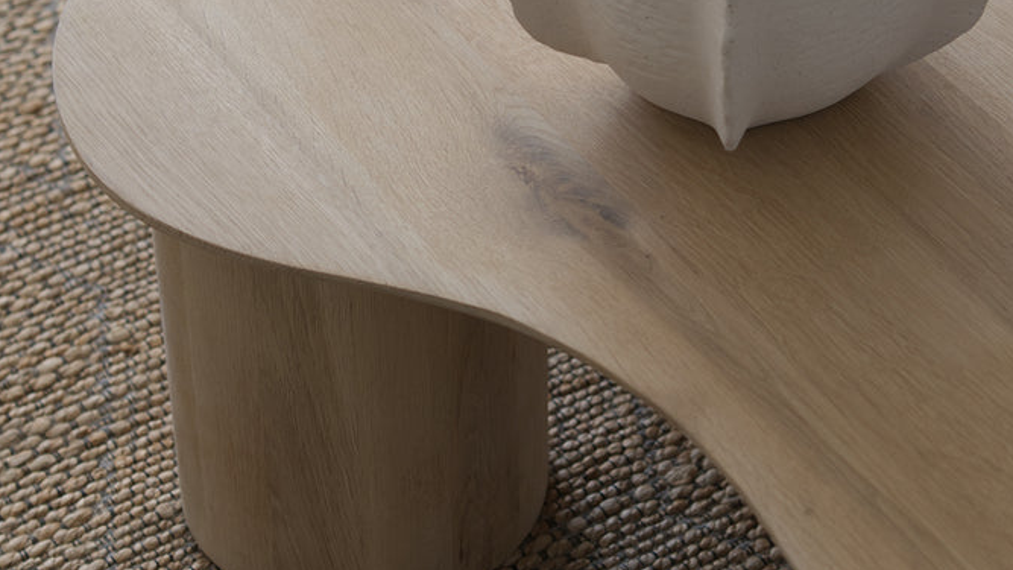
The cylindrical table leg lies at roughly 1.4 meters from the camera.
